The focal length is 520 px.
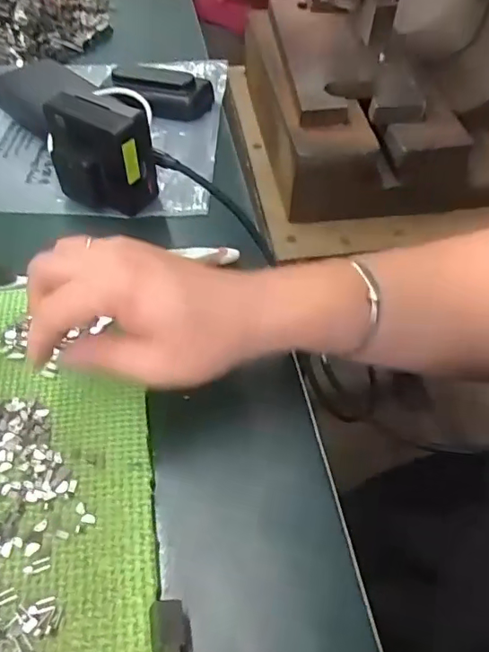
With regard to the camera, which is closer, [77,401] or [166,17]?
[77,401]

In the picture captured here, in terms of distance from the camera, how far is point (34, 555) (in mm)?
227

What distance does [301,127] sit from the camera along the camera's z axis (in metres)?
0.39

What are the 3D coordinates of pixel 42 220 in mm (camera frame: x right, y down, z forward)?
(-161, -84, 408)

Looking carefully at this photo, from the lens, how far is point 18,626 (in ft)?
0.68

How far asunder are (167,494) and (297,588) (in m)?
0.08

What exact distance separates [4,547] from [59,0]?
24.39 inches

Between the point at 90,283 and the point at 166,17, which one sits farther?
the point at 166,17

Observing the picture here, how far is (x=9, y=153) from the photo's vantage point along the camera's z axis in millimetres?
469

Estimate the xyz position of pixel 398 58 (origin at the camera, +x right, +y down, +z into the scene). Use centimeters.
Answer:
(12.4, -21.6, 45.1)

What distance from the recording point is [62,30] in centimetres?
59.6

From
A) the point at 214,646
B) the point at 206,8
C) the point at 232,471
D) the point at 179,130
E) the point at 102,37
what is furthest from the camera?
the point at 206,8

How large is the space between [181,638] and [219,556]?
0.144ft

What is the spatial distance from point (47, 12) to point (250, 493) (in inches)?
23.32

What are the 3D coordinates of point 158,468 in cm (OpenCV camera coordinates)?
(-4.6, 7.5, 26.6)

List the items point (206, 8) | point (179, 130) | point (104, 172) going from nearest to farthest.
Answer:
point (104, 172)
point (179, 130)
point (206, 8)

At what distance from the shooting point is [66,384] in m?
0.29

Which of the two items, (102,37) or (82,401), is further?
(102,37)

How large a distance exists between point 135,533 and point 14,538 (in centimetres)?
5.7

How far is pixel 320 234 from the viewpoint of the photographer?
412 mm

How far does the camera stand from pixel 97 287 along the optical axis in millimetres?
229

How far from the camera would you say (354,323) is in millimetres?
271

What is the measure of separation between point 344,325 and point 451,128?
0.22 m
